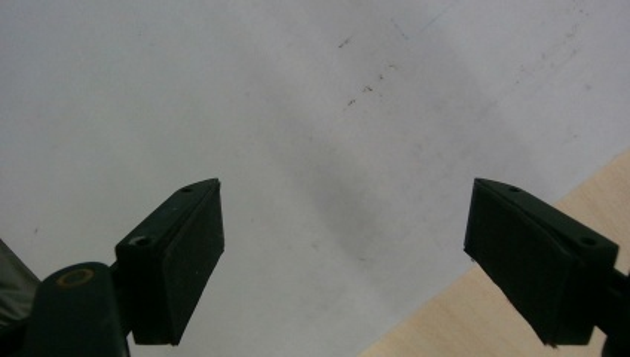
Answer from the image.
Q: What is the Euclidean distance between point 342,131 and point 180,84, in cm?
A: 9.3 cm or so.
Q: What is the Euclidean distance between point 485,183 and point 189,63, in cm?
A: 15.8 cm or so.
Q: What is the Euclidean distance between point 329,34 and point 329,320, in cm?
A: 16.0 cm or so.
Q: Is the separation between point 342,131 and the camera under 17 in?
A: yes
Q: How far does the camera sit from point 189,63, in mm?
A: 176 mm, roughly.
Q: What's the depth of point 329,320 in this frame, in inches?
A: Depth: 7.4 in.
